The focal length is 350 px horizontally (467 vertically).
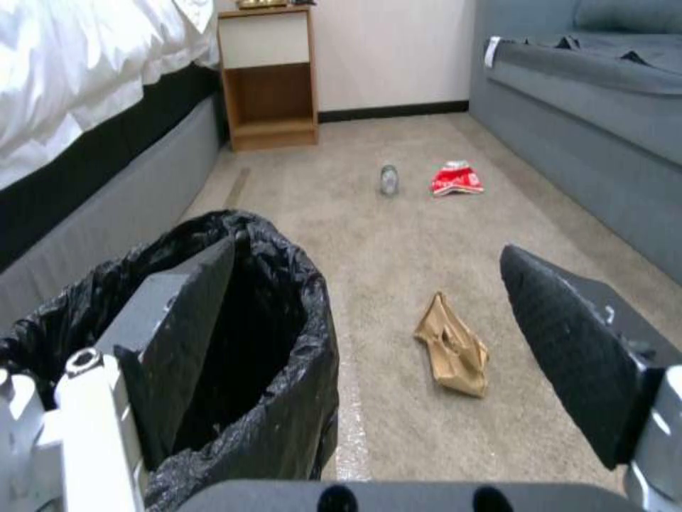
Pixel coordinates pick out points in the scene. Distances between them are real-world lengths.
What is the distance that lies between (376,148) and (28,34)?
1.192 metres

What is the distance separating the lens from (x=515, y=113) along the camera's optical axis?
1364mm

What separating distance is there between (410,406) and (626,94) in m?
0.779

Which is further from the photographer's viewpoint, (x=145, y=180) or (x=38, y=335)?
(x=145, y=180)

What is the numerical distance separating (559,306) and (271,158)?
1.504 meters

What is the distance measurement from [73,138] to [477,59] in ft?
5.647

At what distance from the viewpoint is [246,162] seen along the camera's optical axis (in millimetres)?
1507

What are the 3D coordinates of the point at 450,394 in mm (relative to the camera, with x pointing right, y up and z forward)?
(186, -181, 589)

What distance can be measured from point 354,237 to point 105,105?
2.060 feet

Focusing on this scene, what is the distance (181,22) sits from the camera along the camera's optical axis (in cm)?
112.4

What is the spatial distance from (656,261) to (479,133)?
3.143ft

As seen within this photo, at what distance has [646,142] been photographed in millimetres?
770

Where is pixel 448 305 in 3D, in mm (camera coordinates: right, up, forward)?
(199, -72, 638)

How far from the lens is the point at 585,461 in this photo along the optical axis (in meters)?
0.493

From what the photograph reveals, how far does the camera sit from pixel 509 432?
0.532m

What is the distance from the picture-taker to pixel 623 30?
52.12 inches

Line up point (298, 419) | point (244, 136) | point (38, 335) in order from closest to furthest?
point (298, 419)
point (38, 335)
point (244, 136)

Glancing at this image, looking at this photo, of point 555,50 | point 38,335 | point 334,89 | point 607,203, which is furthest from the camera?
point 334,89

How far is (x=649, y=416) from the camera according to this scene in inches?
3.05

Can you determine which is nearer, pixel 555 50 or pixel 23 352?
pixel 23 352

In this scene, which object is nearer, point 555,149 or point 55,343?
point 55,343

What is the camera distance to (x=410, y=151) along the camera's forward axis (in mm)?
1485

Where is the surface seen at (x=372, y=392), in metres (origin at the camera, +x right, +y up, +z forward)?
(0.055, -0.181, 0.599)
